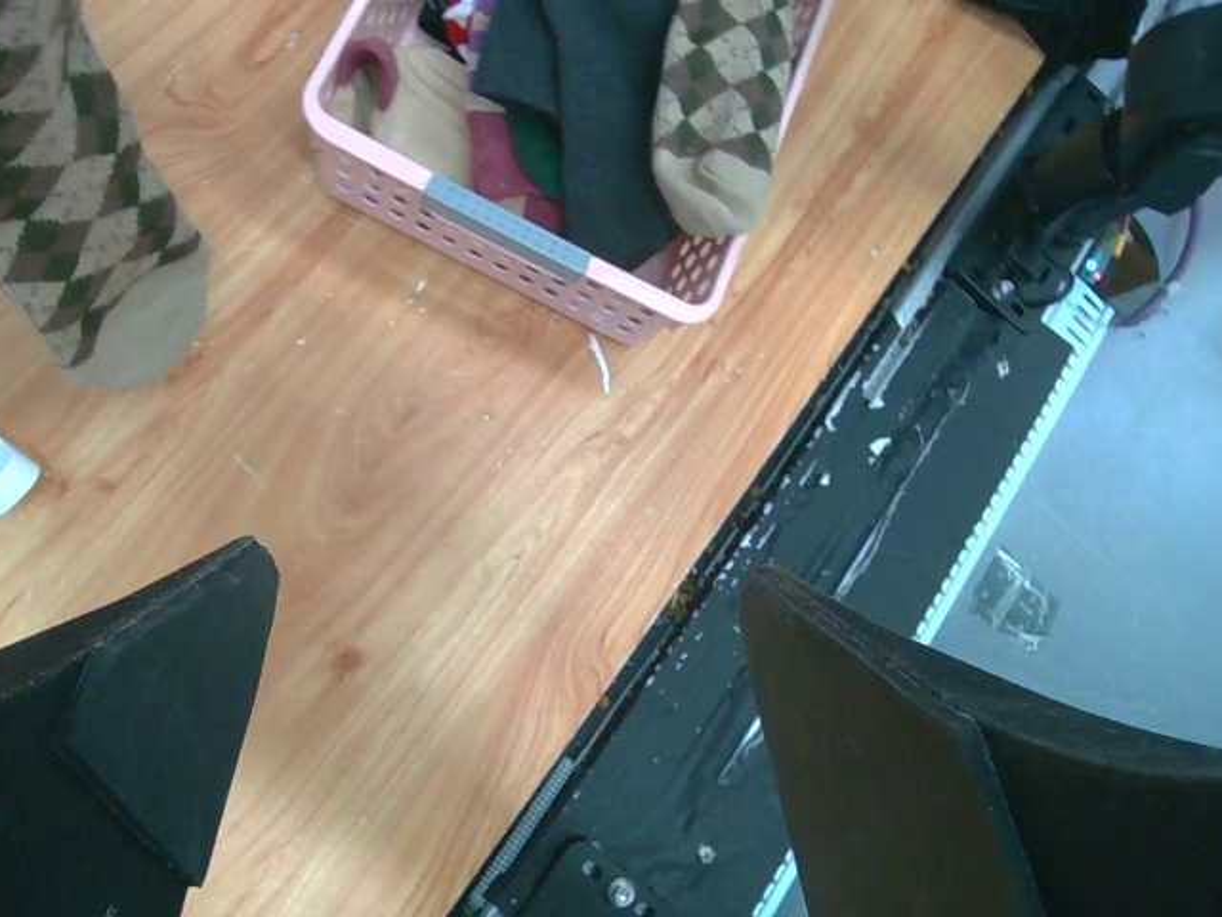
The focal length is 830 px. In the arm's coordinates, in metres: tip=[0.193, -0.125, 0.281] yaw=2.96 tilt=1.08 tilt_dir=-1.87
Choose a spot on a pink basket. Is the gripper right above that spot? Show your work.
Pink basket: pixel (648, 300)
Spot straight below the gripper: (385, 606)
Offset right in the image ≈ 0.106 m
Offset up in the image ≈ 0.137 m
Image right, in the arm's axes = (cos(yaw), sin(yaw)) = (cos(2.96), sin(2.96)) = (-0.984, 0.181)
Image up, in the arm's axes = (-sin(yaw), cos(yaw)) = (-0.181, -0.984)
Move = offset right · image right + offset up · image up = 0.106 · (-0.984, 0.181) + 0.137 · (-0.181, -0.984) = (-0.129, -0.116) m
New position = tip + move = (0.193, -0.125) + (-0.129, -0.116) = (0.064, -0.241) m
Distance to move = √((-0.129)² + (-0.116)²) = 0.173 m
Lined up (within 0.02 m)? 0.173 ≥ 0.02, so no
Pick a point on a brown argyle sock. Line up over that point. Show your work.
Brown argyle sock: pixel (14, 153)
Spot straight below the gripper: (385, 606)
Offset right in the image ≈ -0.123 m
Offset up in the image ≈ 0.117 m
Image right, in the arm's axes = (cos(yaw), sin(yaw)) = (cos(2.96), sin(2.96)) = (-0.984, 0.181)
Image up, in the arm's axes = (-sin(yaw), cos(yaw)) = (-0.181, -0.984)
Move = offset right · image right + offset up · image up = -0.123 · (-0.984, 0.181) + 0.117 · (-0.181, -0.984) = (0.100, -0.137) m
New position = tip + move = (0.193, -0.125) + (0.100, -0.137) = (0.293, -0.262) m
Distance to move = √(0.100² + (-0.137)²) = 0.170 m
Lined up to begin with (within 0.02 m)? 0.170 ≥ 0.02, so no
